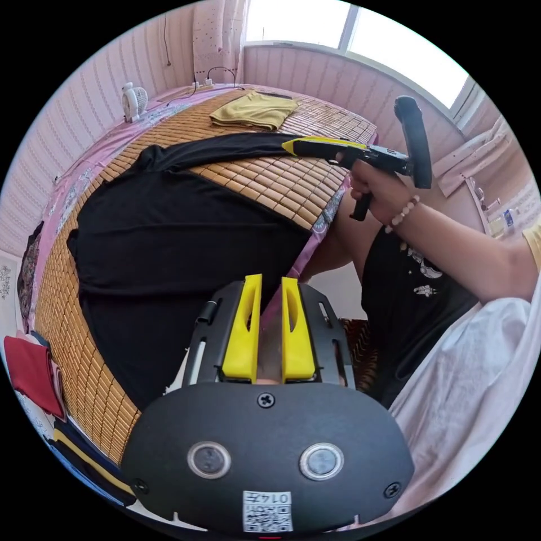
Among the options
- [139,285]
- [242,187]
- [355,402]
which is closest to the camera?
[355,402]

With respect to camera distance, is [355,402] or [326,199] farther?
[326,199]

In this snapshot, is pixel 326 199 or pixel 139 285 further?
pixel 326 199

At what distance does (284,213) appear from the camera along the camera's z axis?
1.151 ft

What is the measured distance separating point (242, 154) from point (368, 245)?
42.9 centimetres

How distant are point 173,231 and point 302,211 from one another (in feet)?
1.01

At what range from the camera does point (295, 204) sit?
14.32 inches

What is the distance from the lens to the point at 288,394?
0.05 meters

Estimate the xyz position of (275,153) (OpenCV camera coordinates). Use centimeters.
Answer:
(1.0, -37.4, 40.3)

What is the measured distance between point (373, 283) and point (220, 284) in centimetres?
31.9

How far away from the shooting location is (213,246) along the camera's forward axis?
1.029 feet

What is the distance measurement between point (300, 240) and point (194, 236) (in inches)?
9.12

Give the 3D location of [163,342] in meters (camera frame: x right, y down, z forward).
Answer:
(-0.218, 0.133, 0.256)

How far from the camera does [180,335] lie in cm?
26.6

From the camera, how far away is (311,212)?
1.183 feet

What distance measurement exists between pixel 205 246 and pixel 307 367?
31.1cm

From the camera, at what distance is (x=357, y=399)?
0.145 ft

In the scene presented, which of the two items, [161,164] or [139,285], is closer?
[139,285]

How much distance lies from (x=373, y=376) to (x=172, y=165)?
0.80 metres

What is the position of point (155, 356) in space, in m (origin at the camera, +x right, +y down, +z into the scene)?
(-0.238, 0.164, 0.246)

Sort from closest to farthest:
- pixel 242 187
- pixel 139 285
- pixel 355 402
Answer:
pixel 355 402
pixel 139 285
pixel 242 187

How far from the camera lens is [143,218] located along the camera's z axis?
1.062 feet

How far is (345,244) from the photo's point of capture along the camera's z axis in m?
0.40
